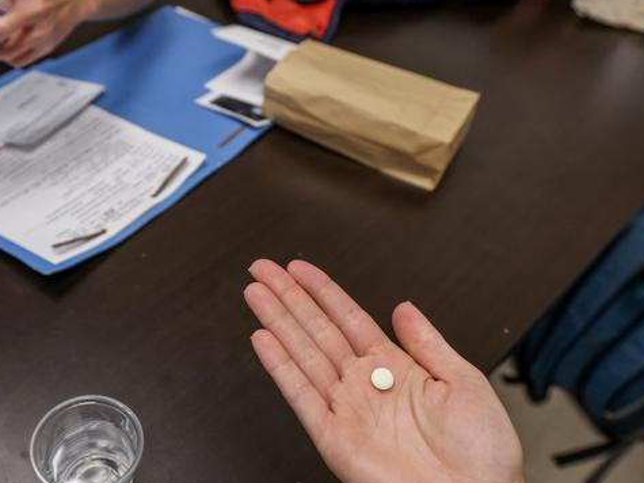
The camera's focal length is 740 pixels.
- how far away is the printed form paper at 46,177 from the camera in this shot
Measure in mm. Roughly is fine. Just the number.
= 692
